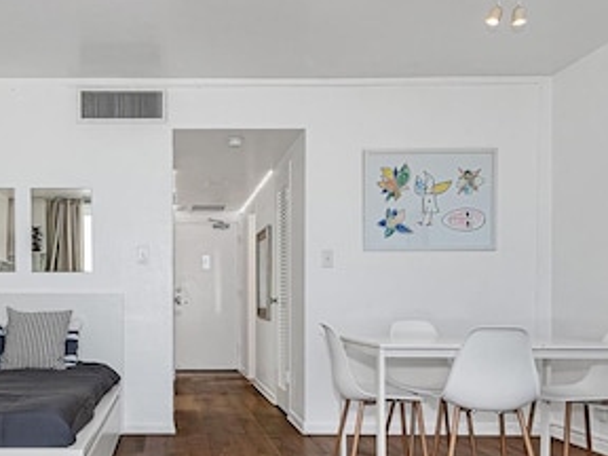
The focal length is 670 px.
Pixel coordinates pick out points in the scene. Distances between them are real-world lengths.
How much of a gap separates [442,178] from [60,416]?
11.0 feet

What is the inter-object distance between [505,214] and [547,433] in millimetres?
1628

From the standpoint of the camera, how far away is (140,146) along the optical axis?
4.74 m

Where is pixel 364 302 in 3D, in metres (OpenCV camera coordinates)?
(0.41, 0.55, 4.86)

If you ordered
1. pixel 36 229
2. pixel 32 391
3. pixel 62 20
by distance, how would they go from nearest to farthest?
pixel 32 391, pixel 62 20, pixel 36 229

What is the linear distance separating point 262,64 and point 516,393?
8.51 ft

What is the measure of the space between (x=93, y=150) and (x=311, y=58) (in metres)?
1.61

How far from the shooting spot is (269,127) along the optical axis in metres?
4.90

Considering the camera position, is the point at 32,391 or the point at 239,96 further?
the point at 239,96

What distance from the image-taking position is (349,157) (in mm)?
4944

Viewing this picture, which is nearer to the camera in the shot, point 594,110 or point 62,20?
point 62,20

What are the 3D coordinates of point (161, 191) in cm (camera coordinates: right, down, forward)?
(-102, -26, 472)

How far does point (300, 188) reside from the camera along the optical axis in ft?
16.7

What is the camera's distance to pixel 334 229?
4.88 meters

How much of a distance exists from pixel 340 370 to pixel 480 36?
85.6 inches

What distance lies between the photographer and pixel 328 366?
4.76 m

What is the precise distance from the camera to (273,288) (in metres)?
6.50

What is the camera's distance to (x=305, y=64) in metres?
4.59

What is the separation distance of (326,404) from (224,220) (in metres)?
5.16

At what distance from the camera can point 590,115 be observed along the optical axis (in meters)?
4.66

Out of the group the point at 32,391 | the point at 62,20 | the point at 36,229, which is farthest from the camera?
the point at 36,229

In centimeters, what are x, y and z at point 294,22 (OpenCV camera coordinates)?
(-7, -113, 392)
